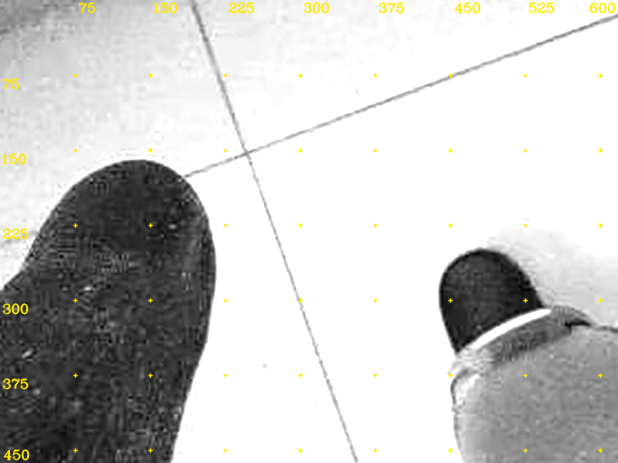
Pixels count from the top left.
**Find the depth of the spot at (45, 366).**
Seen from the camera, the spot at (45, 366) lies at a depth of 2.7 inches.

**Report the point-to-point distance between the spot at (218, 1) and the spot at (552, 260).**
The spot at (218, 1) and the spot at (552, 260) are 12.1 inches apart.

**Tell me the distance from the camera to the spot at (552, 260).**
The spot at (552, 260) is at a depth of 24.7 inches.

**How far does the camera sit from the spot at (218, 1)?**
The depth at the spot at (218, 1) is 26.0 inches.

